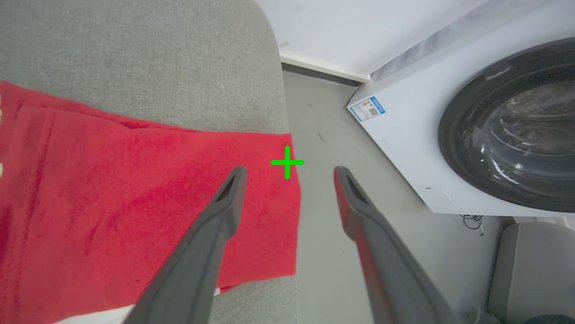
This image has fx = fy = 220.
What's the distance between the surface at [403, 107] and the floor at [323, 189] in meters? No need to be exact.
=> 0.34
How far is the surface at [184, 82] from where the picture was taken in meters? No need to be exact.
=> 0.21
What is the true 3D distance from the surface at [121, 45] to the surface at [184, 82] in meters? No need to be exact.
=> 0.06
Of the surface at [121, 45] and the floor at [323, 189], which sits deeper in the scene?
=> floor at [323, 189]
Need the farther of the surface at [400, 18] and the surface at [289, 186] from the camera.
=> surface at [400, 18]
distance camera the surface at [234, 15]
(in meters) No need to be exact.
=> 0.26
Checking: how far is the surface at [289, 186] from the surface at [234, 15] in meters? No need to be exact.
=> 0.21
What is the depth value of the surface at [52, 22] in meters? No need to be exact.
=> 0.16
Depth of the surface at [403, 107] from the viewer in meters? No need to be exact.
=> 0.65
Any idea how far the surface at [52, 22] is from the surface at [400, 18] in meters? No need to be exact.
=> 0.62
